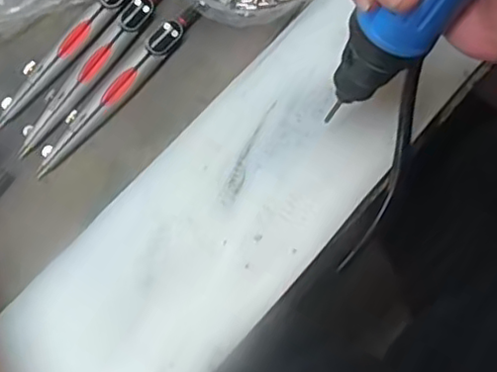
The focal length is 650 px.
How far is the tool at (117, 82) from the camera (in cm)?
35.4
